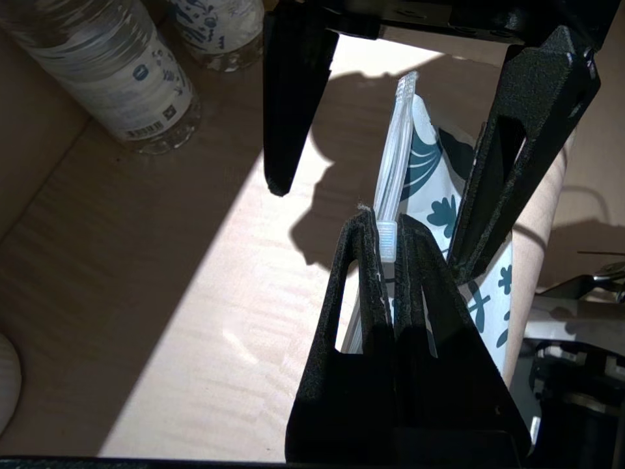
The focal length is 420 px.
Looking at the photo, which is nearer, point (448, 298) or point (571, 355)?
point (448, 298)

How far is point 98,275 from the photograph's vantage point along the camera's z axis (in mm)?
296

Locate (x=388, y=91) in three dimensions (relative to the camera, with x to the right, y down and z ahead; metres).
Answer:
(0.058, -0.107, 0.317)

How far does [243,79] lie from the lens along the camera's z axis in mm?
344

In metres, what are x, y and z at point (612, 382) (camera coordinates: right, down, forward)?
(0.530, 0.262, 0.695)

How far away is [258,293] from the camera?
0.271 metres

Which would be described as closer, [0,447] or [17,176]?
[0,447]

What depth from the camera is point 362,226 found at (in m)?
0.111

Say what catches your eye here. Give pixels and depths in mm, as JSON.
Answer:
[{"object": "printed bag", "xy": [446, 196], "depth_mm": 142}]

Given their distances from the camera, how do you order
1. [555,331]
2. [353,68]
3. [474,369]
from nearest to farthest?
[474,369]
[353,68]
[555,331]

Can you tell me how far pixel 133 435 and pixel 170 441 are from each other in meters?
0.023

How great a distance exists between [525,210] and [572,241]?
0.868 m

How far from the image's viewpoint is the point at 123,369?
0.877 feet

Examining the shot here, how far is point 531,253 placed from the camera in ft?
0.846

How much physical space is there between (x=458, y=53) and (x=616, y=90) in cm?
109.3

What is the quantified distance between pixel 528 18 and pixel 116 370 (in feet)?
0.911

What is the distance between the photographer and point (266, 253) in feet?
0.922

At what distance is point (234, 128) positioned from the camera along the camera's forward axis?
1.071 feet
